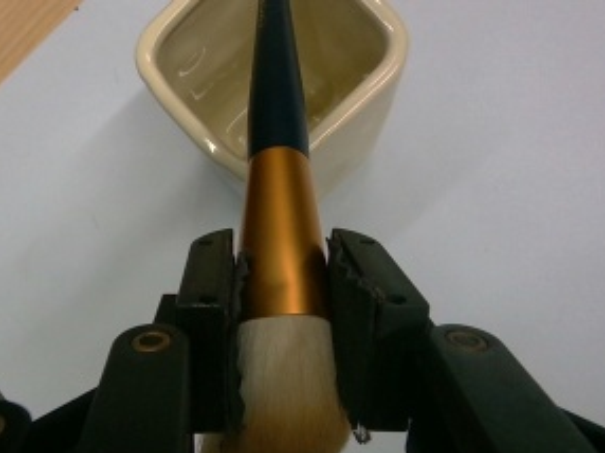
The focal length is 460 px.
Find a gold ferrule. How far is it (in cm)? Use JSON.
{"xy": [280, 244], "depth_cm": 9.8}
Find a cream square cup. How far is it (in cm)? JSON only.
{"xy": [197, 41], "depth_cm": 19.8}
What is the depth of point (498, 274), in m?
0.245
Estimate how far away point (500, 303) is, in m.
0.244
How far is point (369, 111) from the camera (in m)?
0.168
